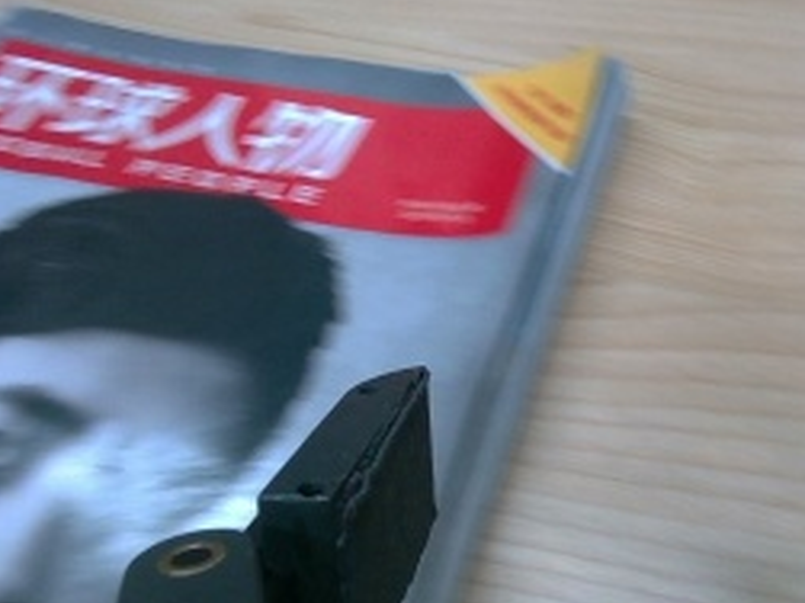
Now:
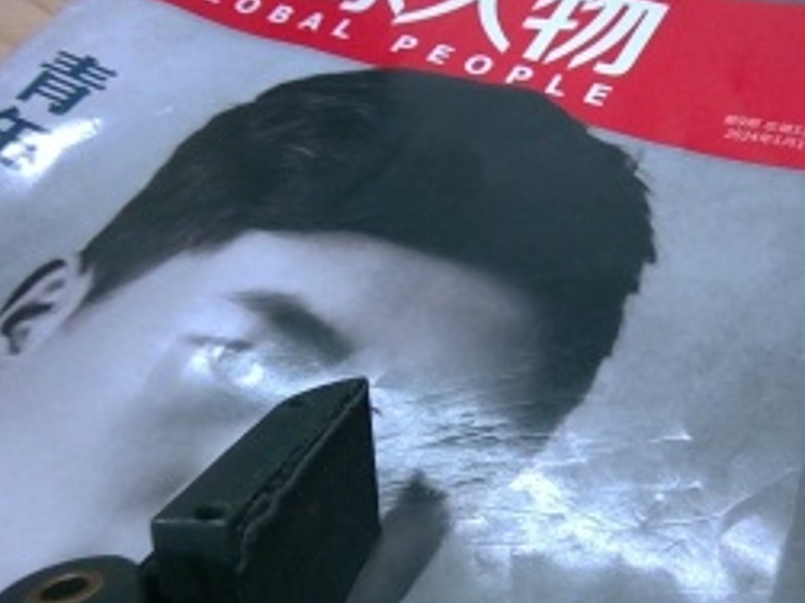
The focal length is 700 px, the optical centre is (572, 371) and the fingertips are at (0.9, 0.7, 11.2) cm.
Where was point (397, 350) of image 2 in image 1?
[127, 418]
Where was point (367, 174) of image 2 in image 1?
[107, 280]
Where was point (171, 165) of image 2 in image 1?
out of view
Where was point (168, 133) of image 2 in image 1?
out of view
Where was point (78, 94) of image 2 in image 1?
out of view
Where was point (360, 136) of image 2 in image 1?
[103, 249]
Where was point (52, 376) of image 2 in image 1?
out of view
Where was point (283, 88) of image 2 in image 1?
[39, 215]
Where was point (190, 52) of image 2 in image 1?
out of view
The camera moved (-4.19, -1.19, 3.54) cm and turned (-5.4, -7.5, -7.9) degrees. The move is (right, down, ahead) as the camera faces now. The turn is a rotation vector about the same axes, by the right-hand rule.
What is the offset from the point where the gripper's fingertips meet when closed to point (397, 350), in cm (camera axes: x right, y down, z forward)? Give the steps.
In image 1: (127, 418)
Lens distortion: small
With the camera's turn undone = (127, 418) rotated by (5.4, 7.5, 7.9) degrees = (248, 300)
Parallax in x = 248 - 397 = -149 px
Pixels from centre = 248 - 572 = -324 px
Depth = (focal length * move right - pixels from centre * move ahead) / parallax = (700 * (-4.19) - (-324) * 3.54) / (-149) = (-2933 - (-1146.96)) / (-149) = -1786.04 / (-149) = 12.0 cm
Right of the camera = (x - centre x) * depth / focal length = (397 - 572) * 12.0 / 700 = -3.0 cm
Down from the camera = (y - centre y) * depth / focal length = (350 - 371) * 12.0 / 700 = -0.4 cm
Offset = (right, down, depth) - fingertips = (-3.0, -0.4, 12.0) - (0.9, 0.7, 11.2) = (-3.9, -1.1, 0.8) cm
Between the fingers? maybe
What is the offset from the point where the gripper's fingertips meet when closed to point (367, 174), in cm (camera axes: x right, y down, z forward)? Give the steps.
In image 1: (107, 280)
Lens distortion: small
With the camera's turn undone = (107, 280) rotated by (5.4, 7.5, 7.9) degrees = (241, 167)
Parallax in x = 241 - 367 = -126 px
Pixels from centre = 241 - 572 = -331 px
Depth = (focal length * move right - pixels from centre * move ahead) / parallax = (700 * (-4.19) - (-331) * 3.54) / (-126) = (-2933 - (-1171.74)) / (-126) = -1761.26 / (-126) = 14.0 cm
Right of the camera = (x - centre x) * depth / focal length = (367 - 572) * 14.0 / 700 = -4.1 cm
Down from the camera = (y - centre y) * depth / focal length = (174 - 371) * 14.0 / 700 = -3.9 cm
Offset = (right, down, depth) - fingertips = (-4.1, -3.9, 14.0) - (0.9, 0.7, 11.2) = (-5.0, -4.6, 2.8) cm
Between the fingers? no
